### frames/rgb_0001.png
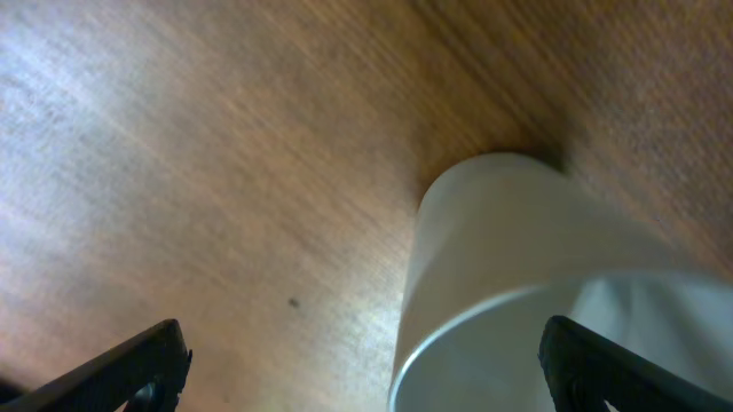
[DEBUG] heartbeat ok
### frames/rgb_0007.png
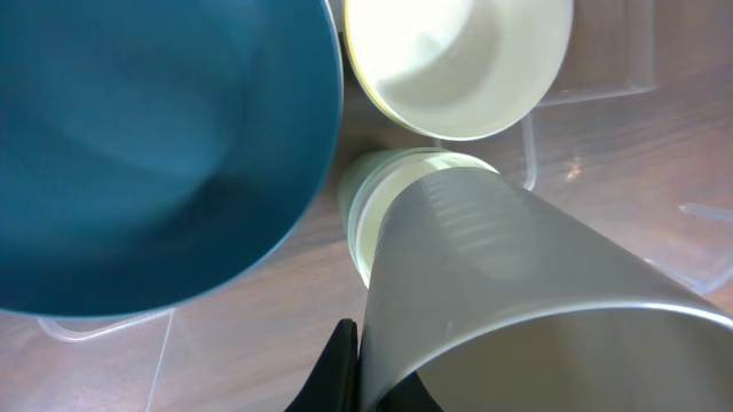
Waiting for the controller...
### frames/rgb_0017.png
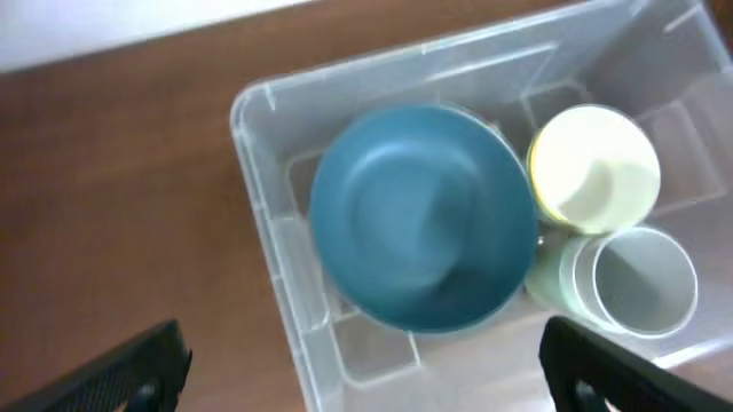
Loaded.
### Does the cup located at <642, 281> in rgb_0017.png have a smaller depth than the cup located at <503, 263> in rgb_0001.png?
No.

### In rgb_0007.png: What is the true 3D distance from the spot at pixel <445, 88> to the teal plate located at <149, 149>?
176 mm.

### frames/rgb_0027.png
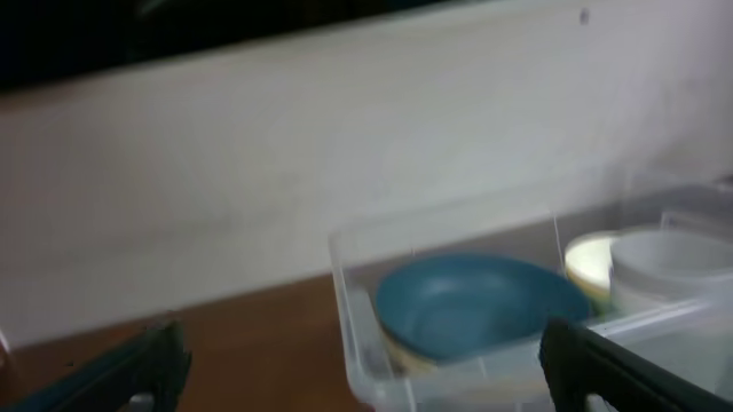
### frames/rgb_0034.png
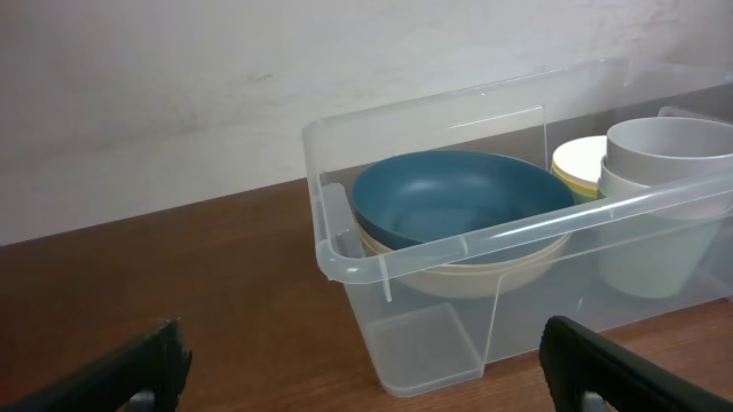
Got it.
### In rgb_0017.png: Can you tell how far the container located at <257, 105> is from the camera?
279 mm.

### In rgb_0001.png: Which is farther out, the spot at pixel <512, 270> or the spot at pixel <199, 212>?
The spot at pixel <199, 212>.

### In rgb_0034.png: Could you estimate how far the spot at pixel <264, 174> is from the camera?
616 mm.

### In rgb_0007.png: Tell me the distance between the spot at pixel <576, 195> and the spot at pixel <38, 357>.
409 mm.

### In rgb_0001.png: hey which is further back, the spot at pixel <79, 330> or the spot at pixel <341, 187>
The spot at pixel <79, 330>.

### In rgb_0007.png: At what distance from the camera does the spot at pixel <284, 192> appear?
198 mm.

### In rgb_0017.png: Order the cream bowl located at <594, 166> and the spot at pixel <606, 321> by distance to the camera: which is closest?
The spot at pixel <606, 321>.

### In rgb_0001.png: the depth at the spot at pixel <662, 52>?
117 mm.

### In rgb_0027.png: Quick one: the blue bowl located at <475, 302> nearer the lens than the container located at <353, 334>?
No.

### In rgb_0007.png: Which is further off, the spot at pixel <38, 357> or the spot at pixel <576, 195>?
The spot at pixel <576, 195>.

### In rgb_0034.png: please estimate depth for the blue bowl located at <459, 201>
421 mm.

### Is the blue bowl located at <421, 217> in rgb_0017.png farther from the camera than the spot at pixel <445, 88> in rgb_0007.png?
Yes.

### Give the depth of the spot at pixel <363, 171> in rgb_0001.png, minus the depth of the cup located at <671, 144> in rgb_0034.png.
-130 mm.

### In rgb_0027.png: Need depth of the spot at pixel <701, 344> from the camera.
241 mm.

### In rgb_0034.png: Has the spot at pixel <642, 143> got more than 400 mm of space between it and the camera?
No.

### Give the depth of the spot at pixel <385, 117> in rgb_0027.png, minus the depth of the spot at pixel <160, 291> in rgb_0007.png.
422 mm.

